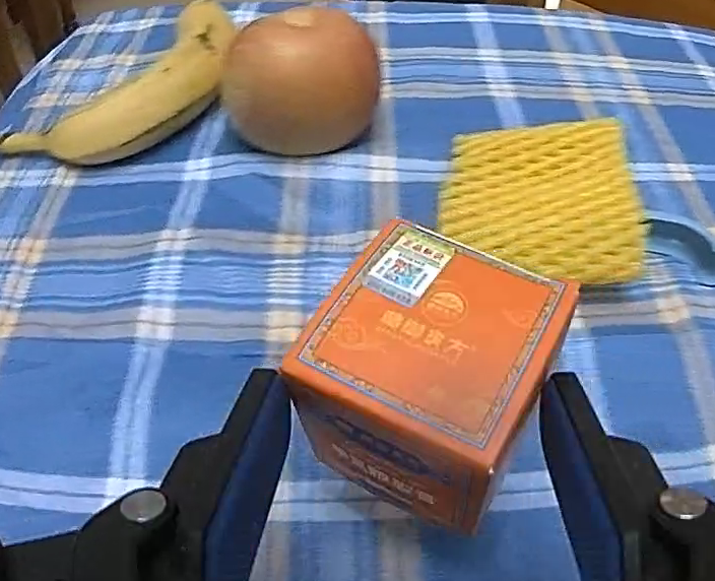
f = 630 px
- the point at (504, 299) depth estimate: 120 mm
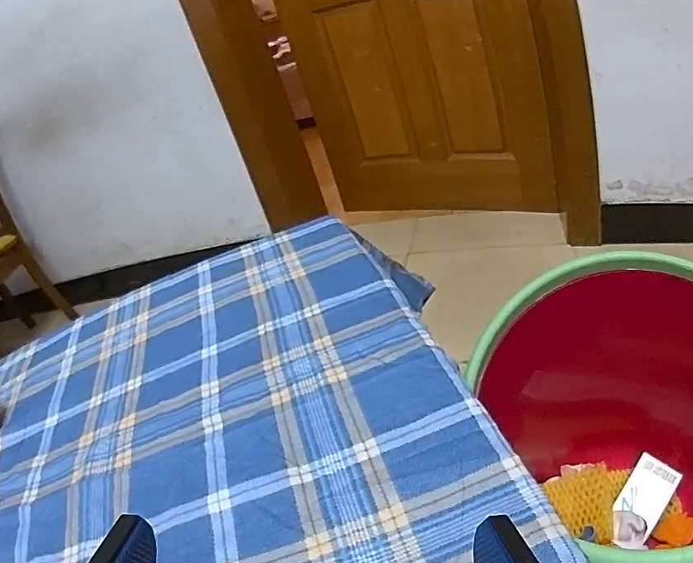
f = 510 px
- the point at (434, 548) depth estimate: 201 mm
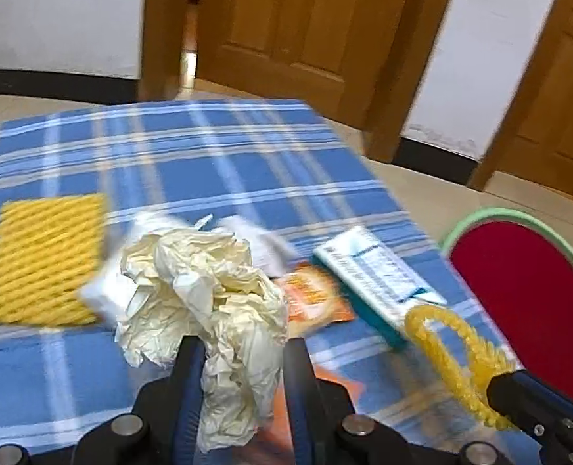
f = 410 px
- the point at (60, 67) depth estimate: 1309 mm
